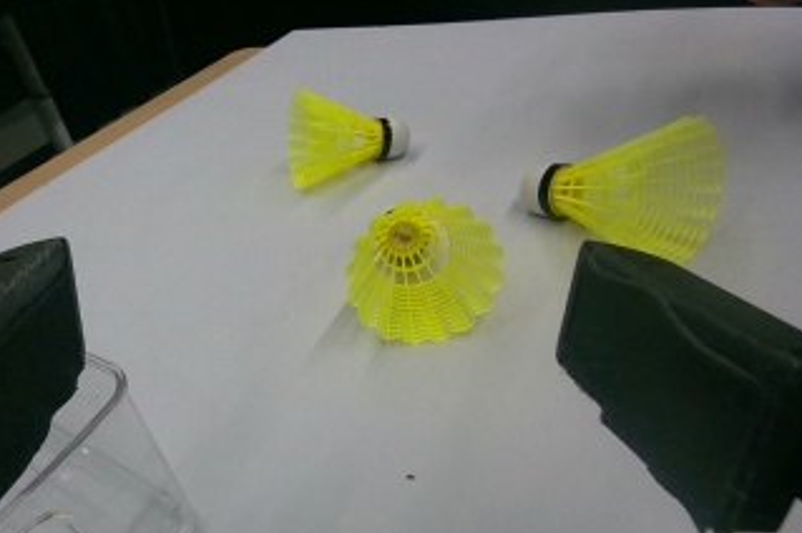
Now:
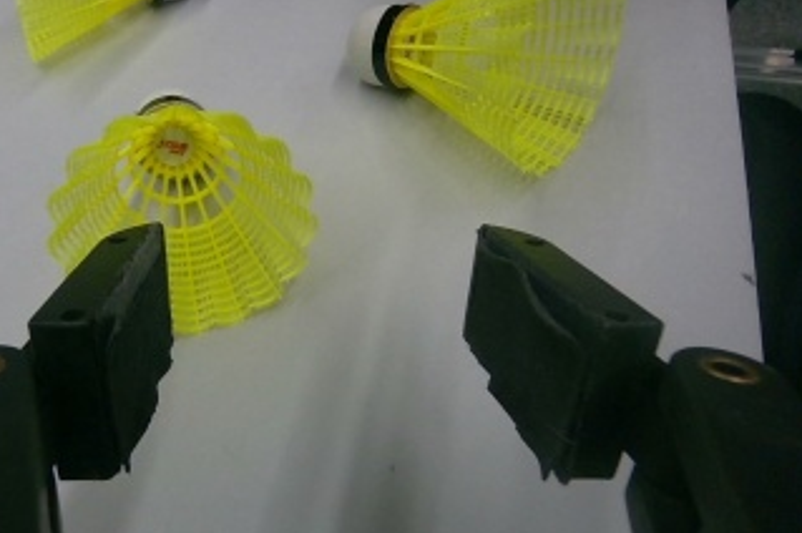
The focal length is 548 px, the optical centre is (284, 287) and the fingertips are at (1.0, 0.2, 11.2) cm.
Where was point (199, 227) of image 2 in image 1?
[417, 285]
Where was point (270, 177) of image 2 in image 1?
[472, 251]
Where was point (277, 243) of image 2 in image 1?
[472, 294]
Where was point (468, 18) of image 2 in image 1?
[608, 171]
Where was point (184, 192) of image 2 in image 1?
[406, 265]
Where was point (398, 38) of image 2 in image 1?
[557, 183]
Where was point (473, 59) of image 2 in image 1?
[612, 193]
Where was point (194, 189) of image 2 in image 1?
[413, 264]
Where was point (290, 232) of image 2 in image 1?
[482, 285]
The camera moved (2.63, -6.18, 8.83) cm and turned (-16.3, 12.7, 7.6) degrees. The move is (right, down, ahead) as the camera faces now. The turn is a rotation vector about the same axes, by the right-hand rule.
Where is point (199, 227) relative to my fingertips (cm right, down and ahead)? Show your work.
Same point in image 1: (417, 285)
Lens distortion: small
With the camera's turn undone = (417, 285) rotated by (16.3, -12.7, -7.6) degrees = (284, 117)
Disparity in y = 117 − 227 = -110 px
Pixels from centre = 117 − 287 = -170 px
Depth = (focal length × move down − pixels from centre × move ahead) ÷ disparity = (548 × (-6.18) − (-170) × 8.83) ÷ (-110) = (-3386.64 − (-1501.1)) ÷ (-110) = -1885.54 ÷ (-110) = 17.1 cm
Right of the camera = (x − centre x) × depth ÷ focal length = (199 − 284) × 17.1 ÷ 548 = -2.7 cm
Down from the camera = (y − centre y) × depth ÷ focal length = (227 − 287) × 17.1 ÷ 548 = -1.9 cm
Offset = (right, down, depth) − fingertips = (-2.7, -1.9, 17.1) − (1.0, 0.2, 11.2) = (-3.7, -2.1, 5.9) cm
Would closing now pinch that exact spot? no
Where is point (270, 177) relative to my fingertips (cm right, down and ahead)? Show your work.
Same point in image 1: (472, 251)
Lens distortion: small
With the camera's turn undone = (472, 251) rotated by (16.3, -12.7, -7.6) degrees = (334, 75)
Disparity in y = 75 − 177 = -102 px
Pixels from centre = 75 − 287 = -212 px
Depth = (focal length × move down − pixels from centre × move ahead) ÷ disparity = (548 × (-6.18) − (-212) × 8.83) ÷ (-102) = (-3386.64 − (-1871.96)) ÷ (-102) = -1514.68 ÷ (-102) = 14.8 cm
Right of the camera = (x − centre x) × depth ÷ focal length = (270 − 284) × 14.8 ÷ 548 = -0.4 cm
Down from the camera = (y − centre y) × depth ÷ focal length = (177 − 287) × 14.8 ÷ 548 = -3.0 cm
Offset = (right, down, depth) − fingertips = (-0.4, -3.0, 14.8) − (1.0, 0.2, 11.2) = (-1.4, -3.2, 3.6) cm
Would closing now pinch that exact spot? no
